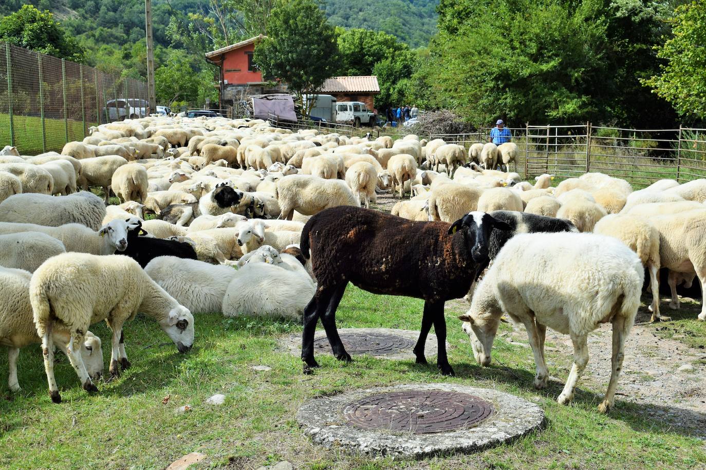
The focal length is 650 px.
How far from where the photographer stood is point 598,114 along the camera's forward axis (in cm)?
3125

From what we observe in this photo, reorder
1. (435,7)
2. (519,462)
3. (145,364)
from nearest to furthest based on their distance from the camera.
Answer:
(519,462)
(145,364)
(435,7)

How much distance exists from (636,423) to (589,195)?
698cm

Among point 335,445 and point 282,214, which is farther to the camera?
point 282,214

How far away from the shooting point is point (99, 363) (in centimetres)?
612

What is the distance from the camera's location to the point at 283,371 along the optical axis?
19.0ft

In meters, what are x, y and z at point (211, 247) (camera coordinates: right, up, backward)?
(-2.29, -0.20, -10.56)

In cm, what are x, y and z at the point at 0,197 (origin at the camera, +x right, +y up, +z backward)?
(-581, 61, -1074)

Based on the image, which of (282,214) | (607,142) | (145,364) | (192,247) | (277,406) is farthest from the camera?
(607,142)

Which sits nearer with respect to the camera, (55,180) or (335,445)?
(335,445)

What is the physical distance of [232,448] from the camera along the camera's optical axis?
4312 millimetres

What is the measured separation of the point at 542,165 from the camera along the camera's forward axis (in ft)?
84.8

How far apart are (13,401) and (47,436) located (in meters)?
0.94

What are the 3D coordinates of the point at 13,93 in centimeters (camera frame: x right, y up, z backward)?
(-920, 385, -1767)

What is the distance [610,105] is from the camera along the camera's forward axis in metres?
31.8

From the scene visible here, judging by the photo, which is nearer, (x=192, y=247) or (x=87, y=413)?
(x=87, y=413)

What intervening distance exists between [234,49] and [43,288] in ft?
188

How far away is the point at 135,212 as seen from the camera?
12.7m

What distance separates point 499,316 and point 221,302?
3520mm

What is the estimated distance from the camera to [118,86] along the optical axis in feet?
137

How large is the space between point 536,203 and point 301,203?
4849 mm

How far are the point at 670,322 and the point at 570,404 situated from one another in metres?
4.17

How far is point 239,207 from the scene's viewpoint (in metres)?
13.9
